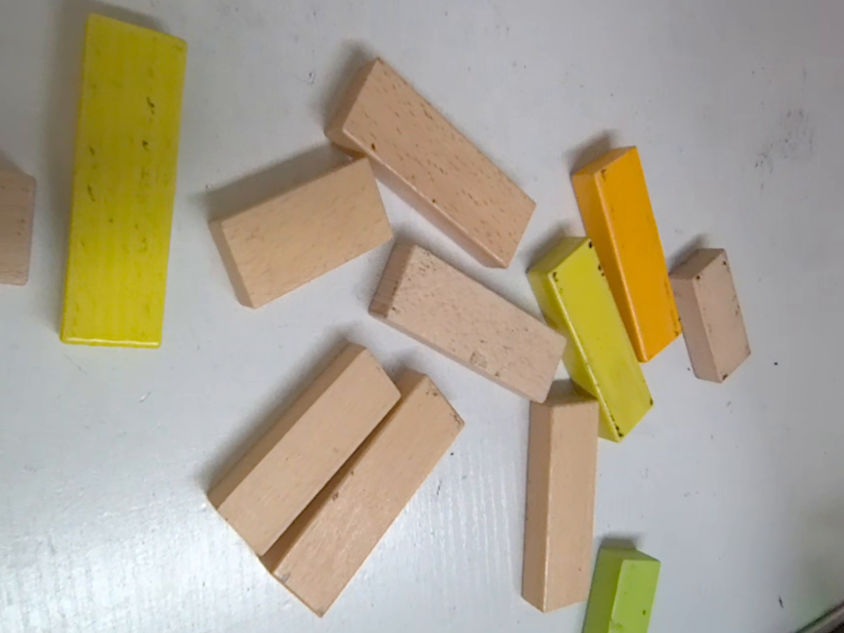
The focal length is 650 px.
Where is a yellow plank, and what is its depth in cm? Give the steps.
Location: (133, 59)
Opposite edges: (73, 178), (175, 186)
Span in pixels = √((175 - 73)² + (186 - 178)²) = 102 px
Actual span ≈ 2.8 cm
Distance from the camera = focal length × actual span / span in pixels = 650 × 2.8 / 102 = 17.8 cm
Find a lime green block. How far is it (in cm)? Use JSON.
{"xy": [621, 598], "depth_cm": 31.0}
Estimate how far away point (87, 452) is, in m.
0.204
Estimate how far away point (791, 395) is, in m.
0.383
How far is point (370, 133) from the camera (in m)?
0.225
